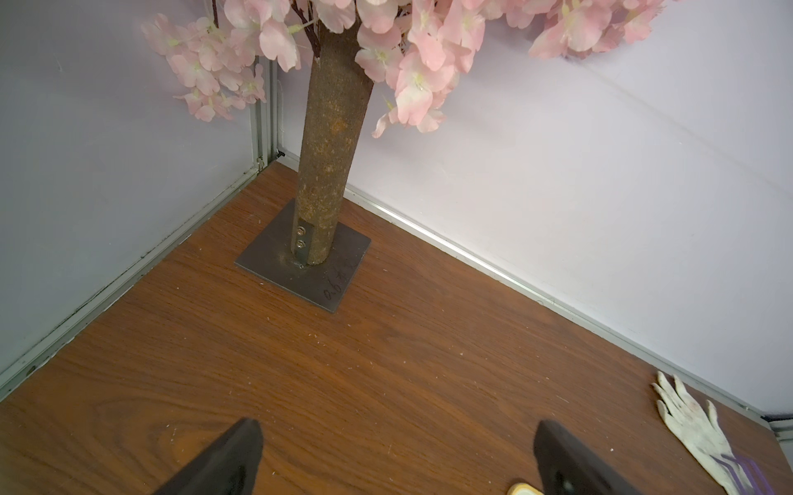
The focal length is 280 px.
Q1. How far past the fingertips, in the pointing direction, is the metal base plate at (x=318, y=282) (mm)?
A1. 271 millimeters in the pointing direction.

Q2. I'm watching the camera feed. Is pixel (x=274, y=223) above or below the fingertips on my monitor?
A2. Pixel (x=274, y=223) appears above the fingertips in the photo.

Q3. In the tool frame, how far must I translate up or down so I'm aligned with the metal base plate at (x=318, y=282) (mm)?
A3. Move 106 millimeters down.

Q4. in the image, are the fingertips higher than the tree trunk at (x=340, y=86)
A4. No.

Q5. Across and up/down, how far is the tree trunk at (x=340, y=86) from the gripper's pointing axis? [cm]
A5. It's 4.5 centimeters left and 10.7 centimeters up in the gripper's frame.

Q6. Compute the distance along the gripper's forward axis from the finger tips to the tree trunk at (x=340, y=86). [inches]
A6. I'd say 7.5 inches.

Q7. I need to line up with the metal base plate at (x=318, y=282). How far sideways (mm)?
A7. From here, 109 millimeters left.

